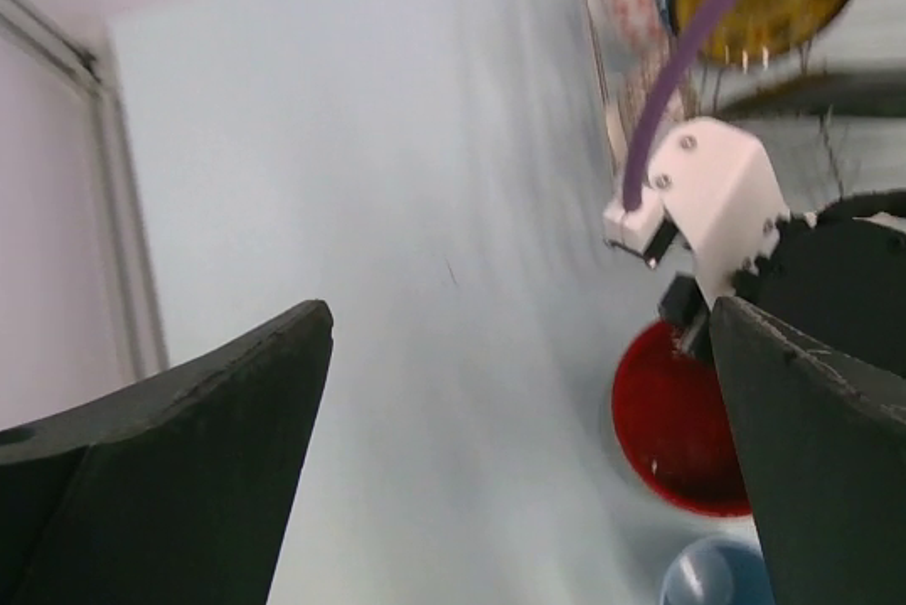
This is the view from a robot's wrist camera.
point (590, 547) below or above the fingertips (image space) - Below
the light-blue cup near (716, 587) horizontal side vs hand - Right
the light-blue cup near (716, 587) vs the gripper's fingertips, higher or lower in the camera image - Lower
